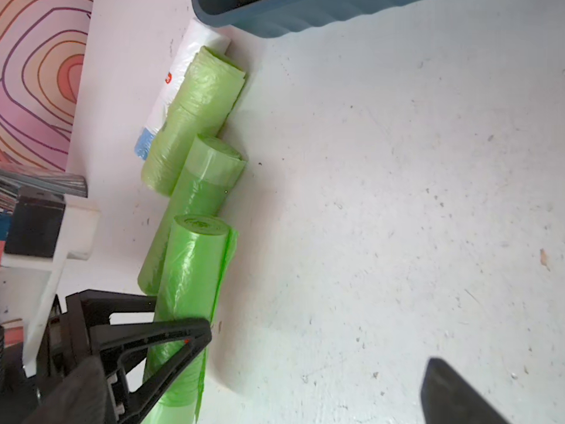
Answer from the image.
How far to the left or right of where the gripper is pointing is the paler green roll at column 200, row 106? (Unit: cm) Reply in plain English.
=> The lateral shift required before the jaws line up with the paler green roll at column 200, row 106 is 5.9 cm to the left.
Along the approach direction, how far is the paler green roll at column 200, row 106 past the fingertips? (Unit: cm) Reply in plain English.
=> Looking down the gripper's axis, the fingertips are behind the paler green roll at column 200, row 106 by 28.1 cm.
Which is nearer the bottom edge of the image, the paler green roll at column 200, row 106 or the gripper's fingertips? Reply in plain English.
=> The gripper's fingertips are closer to the bottom edge than the paler green roll at column 200, row 106.
